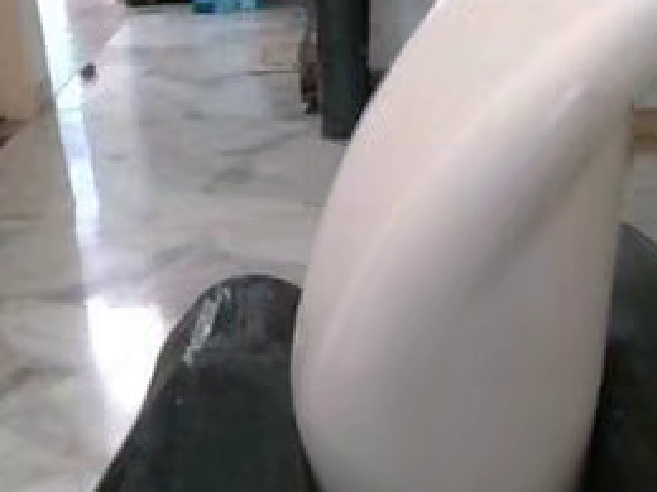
Measured in 3D, the distance from point (x=564, y=369) to point (x=524, y=397) is 0.3 cm.
In this image, the depth of point (x=590, y=420) is roughly 6.6 cm.
The image puts point (x=564, y=369) at a depth of 6.2 cm.
The range from the camera to point (x=574, y=397) is 6.3 cm.
Seen from the camera, point (x=483, y=462) lies at a depth of 6.1 cm.
